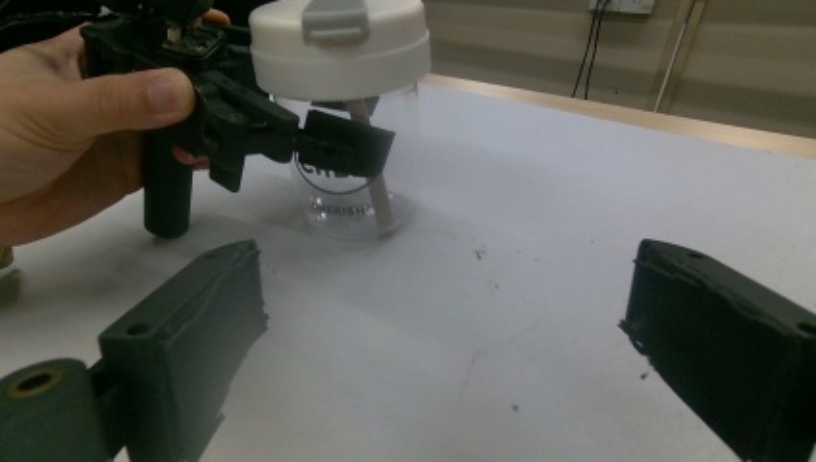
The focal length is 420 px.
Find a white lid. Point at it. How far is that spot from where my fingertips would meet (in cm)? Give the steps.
Where the fingertips would meet: at (440, 255), depth ≈ 11.2 cm
White lid: at (358, 68), depth ≈ 16.6 cm
Ahead = object depth - fingertip depth = 16.6 - 11.2 = 5.4 cm
Right of the fingertips ≈ -2.8 cm
Down from the fingertips ≈ -7.1 cm
Distance = √(ahead² + right² + down²) = √(5.4² + (-2.8)² + (-7.1)²) = 9.3 cm
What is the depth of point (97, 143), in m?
0.194
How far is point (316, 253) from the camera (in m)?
0.226
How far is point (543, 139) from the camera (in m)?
0.332
